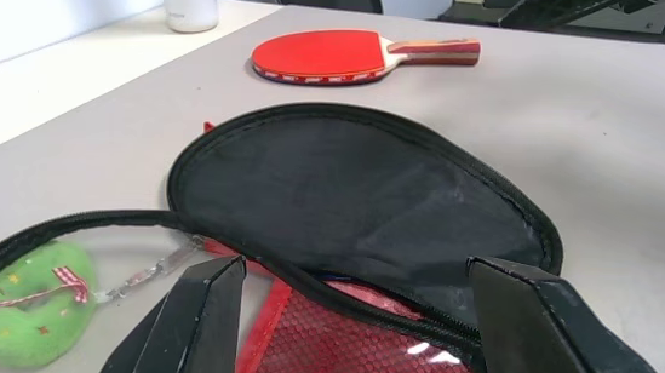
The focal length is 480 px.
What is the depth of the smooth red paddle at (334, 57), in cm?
52.7
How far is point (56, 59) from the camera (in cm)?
58.9
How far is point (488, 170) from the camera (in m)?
0.310
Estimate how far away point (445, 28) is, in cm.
64.0
